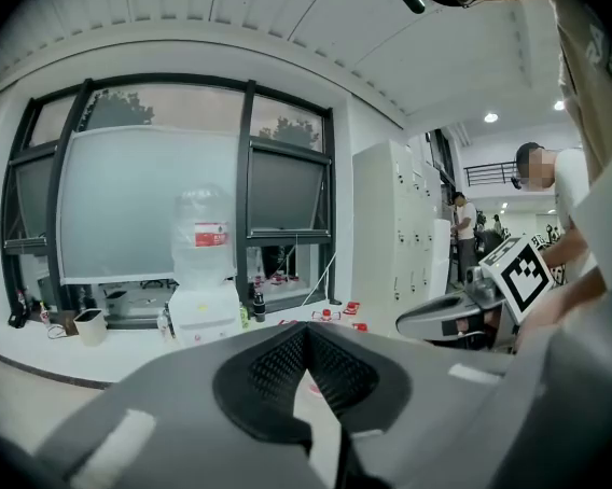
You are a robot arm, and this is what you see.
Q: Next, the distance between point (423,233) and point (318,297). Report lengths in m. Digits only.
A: 1.278
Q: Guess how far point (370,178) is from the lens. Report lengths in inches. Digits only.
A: 50.0
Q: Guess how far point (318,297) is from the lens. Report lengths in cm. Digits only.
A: 174.1
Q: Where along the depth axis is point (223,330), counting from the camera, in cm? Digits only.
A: 64.6
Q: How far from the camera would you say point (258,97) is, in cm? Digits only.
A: 126.9
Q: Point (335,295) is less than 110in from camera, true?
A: Yes
